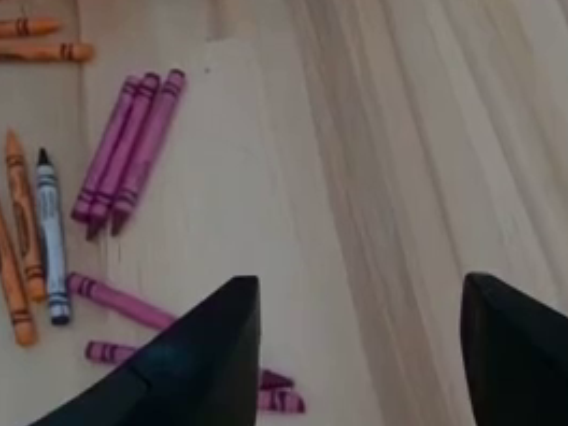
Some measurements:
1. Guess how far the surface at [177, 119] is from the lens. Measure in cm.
35.5 centimetres.
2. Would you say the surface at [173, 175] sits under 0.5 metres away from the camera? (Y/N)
Y.
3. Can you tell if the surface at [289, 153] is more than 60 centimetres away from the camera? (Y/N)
N.
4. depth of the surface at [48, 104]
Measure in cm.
36.5 centimetres.
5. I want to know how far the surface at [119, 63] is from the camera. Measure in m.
0.370 metres.
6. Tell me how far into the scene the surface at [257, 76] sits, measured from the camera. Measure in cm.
36.0 centimetres.
